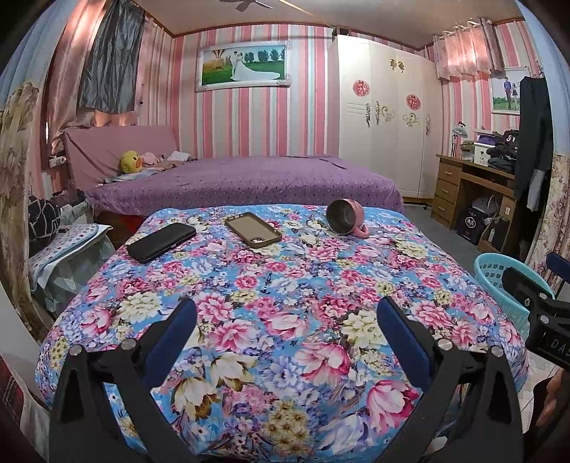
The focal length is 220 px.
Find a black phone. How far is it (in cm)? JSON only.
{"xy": [145, 249], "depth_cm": 36.9}
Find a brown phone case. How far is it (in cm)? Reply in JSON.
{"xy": [254, 232], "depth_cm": 47.7}
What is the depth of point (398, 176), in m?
2.499
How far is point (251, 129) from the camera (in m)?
2.786
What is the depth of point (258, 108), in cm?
266.8
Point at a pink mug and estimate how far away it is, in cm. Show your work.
Position in the image: (345, 214)
Edges: (346, 234), (351, 200)
Size in pixels = sqrt((351 - 346)**2 + (234 - 200)**2) = 34 px
True size ~ 7.6 cm
Depth = focal length * true size / size in pixels = 220 * 7.6 / 34 = 49.2 cm
